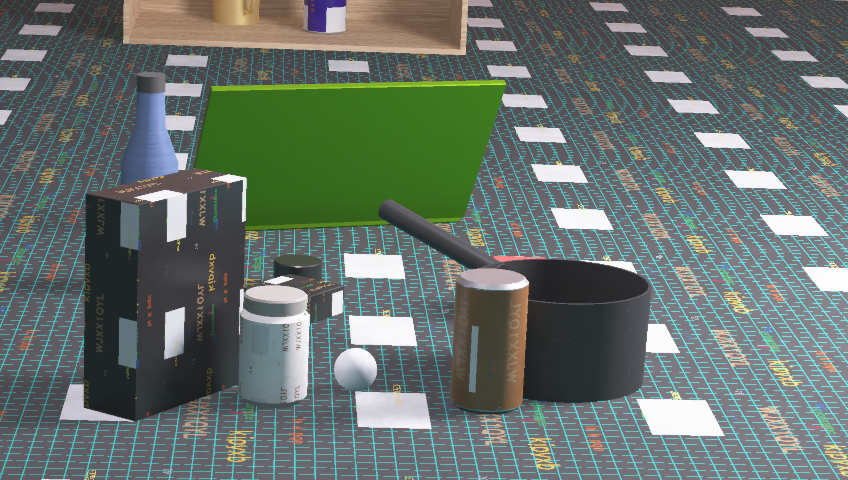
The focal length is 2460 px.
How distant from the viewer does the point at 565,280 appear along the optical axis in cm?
241.5

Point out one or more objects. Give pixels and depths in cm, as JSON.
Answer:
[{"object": "can", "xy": [489, 341], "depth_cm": 220.8}, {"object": "box", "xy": [163, 291], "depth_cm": 216.7}]

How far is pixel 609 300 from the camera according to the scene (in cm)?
240.0

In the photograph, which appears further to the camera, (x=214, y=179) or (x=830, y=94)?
(x=830, y=94)

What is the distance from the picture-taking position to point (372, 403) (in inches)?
88.45

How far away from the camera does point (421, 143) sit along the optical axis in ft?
9.347

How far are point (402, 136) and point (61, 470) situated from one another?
0.901m

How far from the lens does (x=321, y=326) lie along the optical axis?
98.04 inches

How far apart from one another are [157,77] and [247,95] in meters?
0.203

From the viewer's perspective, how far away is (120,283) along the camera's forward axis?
7.040ft

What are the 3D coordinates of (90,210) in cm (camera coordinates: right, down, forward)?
(-29.2, -2.6, 215.0)

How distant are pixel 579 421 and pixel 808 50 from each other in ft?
7.495

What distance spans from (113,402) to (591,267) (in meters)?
0.509

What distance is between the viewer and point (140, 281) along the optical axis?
2138 mm

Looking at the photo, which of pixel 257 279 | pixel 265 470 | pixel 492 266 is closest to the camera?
pixel 265 470

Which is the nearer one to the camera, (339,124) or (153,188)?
(153,188)

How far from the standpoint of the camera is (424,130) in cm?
283.5

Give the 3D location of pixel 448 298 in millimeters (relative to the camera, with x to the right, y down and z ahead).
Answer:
(26, 62, 2618)
